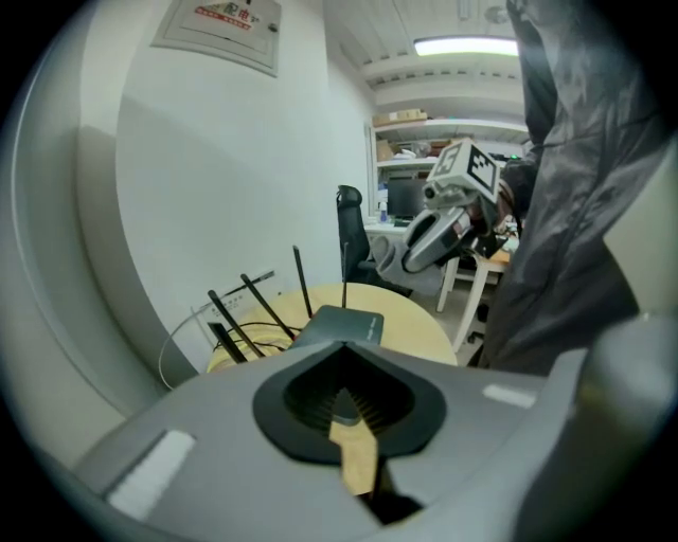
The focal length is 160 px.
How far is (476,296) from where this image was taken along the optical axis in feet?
2.520

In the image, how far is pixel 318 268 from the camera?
2.713 ft

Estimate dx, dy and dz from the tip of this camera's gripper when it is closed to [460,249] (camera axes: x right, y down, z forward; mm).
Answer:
(155, -82, 79)

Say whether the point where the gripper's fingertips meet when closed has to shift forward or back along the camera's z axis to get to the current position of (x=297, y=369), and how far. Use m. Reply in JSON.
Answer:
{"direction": "back", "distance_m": 0.039}

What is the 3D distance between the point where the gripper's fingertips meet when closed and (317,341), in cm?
23.4

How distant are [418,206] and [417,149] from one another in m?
0.982

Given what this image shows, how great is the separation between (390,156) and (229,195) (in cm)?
178.0

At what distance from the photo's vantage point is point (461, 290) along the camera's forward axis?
5.458 ft

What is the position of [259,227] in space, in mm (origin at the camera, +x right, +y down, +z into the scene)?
(-285, -150, 511)

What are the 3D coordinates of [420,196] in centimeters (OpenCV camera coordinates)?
(75.7, -70.9, 136.1)

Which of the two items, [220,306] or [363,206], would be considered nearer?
[220,306]

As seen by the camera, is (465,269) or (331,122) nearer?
(331,122)

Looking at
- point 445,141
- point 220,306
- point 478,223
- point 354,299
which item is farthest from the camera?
point 445,141

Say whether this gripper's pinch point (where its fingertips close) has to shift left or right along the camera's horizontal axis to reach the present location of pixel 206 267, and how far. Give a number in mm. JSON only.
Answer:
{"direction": "left", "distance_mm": 397}

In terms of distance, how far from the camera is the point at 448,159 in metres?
0.168

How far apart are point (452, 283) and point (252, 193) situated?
1.977 m

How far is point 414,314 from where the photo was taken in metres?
0.429

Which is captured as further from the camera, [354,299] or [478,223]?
[354,299]

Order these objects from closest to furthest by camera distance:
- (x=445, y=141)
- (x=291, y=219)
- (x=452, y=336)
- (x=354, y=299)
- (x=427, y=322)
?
(x=427, y=322) → (x=354, y=299) → (x=291, y=219) → (x=452, y=336) → (x=445, y=141)

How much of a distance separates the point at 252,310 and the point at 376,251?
49.7 centimetres

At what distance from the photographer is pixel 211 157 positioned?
0.321 m

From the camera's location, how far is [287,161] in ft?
1.789

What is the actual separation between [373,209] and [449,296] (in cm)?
136.3

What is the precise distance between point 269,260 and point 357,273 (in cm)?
71.3

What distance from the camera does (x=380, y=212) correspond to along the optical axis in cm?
160.2

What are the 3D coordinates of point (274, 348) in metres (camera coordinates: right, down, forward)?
(-0.162, 0.194, 0.353)

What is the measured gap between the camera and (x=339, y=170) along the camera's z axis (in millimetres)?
1201
